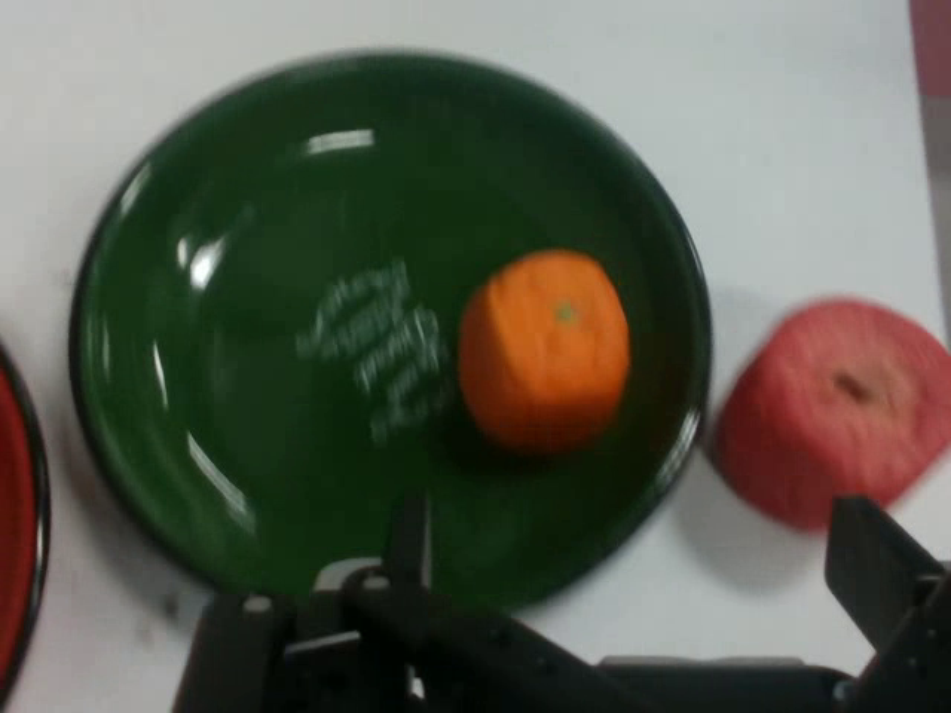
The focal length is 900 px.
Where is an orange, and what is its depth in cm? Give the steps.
Pixel: (543, 334)
Opposite edges: (544, 251), (544, 453)
Span in the image = 453 − 251 = 202 px
Actual span ≈ 6.9 cm
Distance = focal length × actual span ÷ span in the image = 900 × 6.9 ÷ 202 = 30.7 cm
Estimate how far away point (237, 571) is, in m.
0.277
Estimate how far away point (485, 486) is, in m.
0.310
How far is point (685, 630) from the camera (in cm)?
30.0
